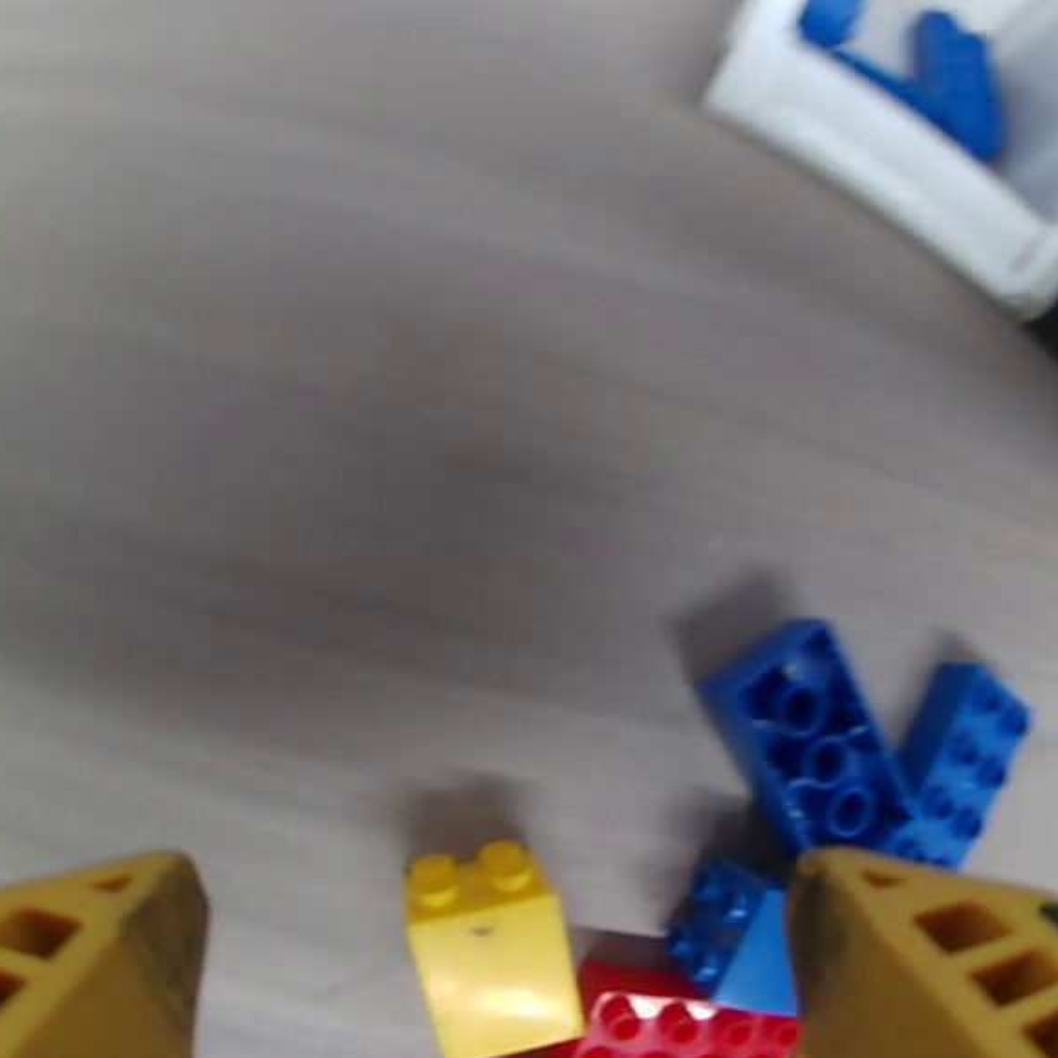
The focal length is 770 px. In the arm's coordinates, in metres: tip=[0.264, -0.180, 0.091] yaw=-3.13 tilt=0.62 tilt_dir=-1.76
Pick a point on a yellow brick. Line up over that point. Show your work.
Yellow brick: pixel (491, 954)
Where the gripper would land: (437, 787)
Error right in the picture: about 0.008 m
Error up in the picture: about -0.030 m
Picture right, in the arm's axes = (cos(yaw), sin(yaw)) = (cos(-3.13), sin(-3.13)) = (-1.000, -0.012)
Picture up, in the arm's axes = (-sin(yaw), cos(yaw)) = (0.012, -1.000)
Move = error right * picture right + error up * picture up = 0.008 * (-1.000, -0.012) + (-0.030) * (0.012, -1.000) = (-0.008, 0.030) m
Target = tip + move = (0.264, -0.180) + (-0.008, 0.030) = (0.256, -0.150) m
Length of the move = sqrt((-0.008)^2 + 0.030^2) = 0.031 m
Already lined up (within 0.02 m)? 0.031 >= 0.02, so no
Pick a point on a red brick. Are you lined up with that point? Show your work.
Red brick: pixel (674, 1046)
Where the gripper would land: (437, 787)
Error right in the picture: about 0.054 m
Error up in the picture: about -0.068 m
Picture right, in the arm's axes = (cos(yaw), sin(yaw)) = (cos(-3.13), sin(-3.13)) = (-1.000, -0.012)
Picture up, in the arm's axes = (-sin(yaw), cos(yaw)) = (0.012, -1.000)
Move = error right * picture right + error up * picture up = 0.054 * (-1.000, -0.012) + (-0.068) * (0.012, -1.000) = (-0.055, 0.067) m
Target = tip + move = (0.264, -0.180) + (-0.055, 0.067) = (0.209, -0.113) m
Length of the move = sqrt((-0.055)^2 + 0.067^2) = 0.087 m
Lined up (within 0.02 m)? 0.087 >= 0.02, so no
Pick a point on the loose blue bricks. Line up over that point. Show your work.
Loose blue bricks: pixel (802, 734)
Where the gripper would land: (437, 787)
Error right in the picture: about 0.081 m
Error up in the picture: about 0.011 m
Picture right, in the arm's axes = (cos(yaw), sin(yaw)) = (cos(-3.13), sin(-3.13)) = (-1.000, -0.012)
Picture up, in the arm's axes = (-sin(yaw), cos(yaw)) = (0.012, -1.000)
Move = error right * picture right + error up * picture up = 0.081 * (-1.000, -0.012) + 0.011 * (0.012, -1.000) = (-0.081, -0.012) m
Target = tip + move = (0.264, -0.180) + (-0.081, -0.012) = (0.183, -0.192) m
Length of the move = sqrt((-0.081)^2 + (-0.012)^2) = 0.082 m
Already lined up (within 0.02 m)? 0.082 >= 0.02, so no
